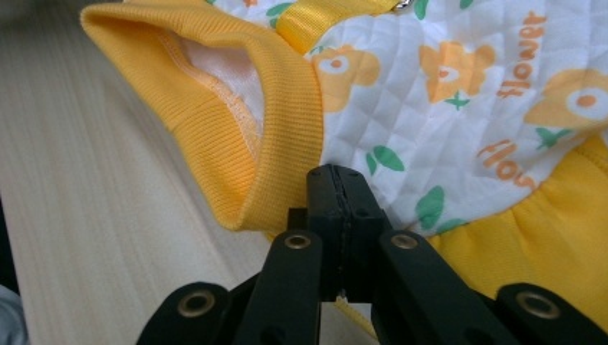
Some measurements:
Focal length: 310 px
Is point (143, 278) set back farther from the camera than point (477, 158)? Answer yes or no.
yes
How far does the camera sit from the fabric @ (459, 108)?
roughly 105 millimeters
Estimate the distance between the camera and the ribbed collar @ (237, 122).
roughly 105 millimeters
Depth check: which is nearer the camera, point (256, 97) or point (117, 236)?
point (256, 97)
How far does point (538, 255) lie from the point of view of this shot?
roughly 89 millimeters
How far off is point (65, 19) from whoever took this picture?
roughly 198 millimeters
Calculate the distance from point (117, 236) to the ribbed collar @ (237, 122).
roughly 75 millimeters
Let me know the depth of point (132, 331).
roughly 114 millimeters
